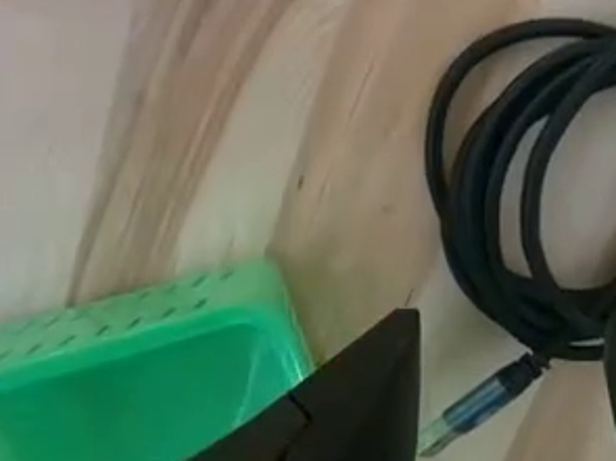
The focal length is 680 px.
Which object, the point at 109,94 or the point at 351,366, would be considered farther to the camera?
the point at 109,94

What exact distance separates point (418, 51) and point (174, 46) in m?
0.056

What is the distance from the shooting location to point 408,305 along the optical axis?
0.184 meters

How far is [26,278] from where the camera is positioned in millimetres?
188

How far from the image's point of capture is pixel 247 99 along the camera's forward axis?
0.548 ft

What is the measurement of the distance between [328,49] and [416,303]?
0.071 metres

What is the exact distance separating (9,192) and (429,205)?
101 millimetres

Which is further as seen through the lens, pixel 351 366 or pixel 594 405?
pixel 594 405

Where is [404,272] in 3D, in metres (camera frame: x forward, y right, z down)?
(0.181, 0.026, 0.011)

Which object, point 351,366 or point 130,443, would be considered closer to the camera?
point 351,366

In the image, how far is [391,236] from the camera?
0.582 ft

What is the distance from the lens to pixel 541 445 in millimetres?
199

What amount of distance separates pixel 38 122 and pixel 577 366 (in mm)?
155

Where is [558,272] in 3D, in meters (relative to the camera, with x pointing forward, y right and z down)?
(0.178, 0.069, 0.012)

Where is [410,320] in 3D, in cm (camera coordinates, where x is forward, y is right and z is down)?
(10.1, 1.5, 1.3)

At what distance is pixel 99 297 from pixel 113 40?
6.5 centimetres

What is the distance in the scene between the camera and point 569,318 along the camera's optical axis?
16.7cm

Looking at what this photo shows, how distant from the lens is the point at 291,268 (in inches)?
7.19

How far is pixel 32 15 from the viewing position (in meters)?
0.164

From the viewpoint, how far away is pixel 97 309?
0.575 ft
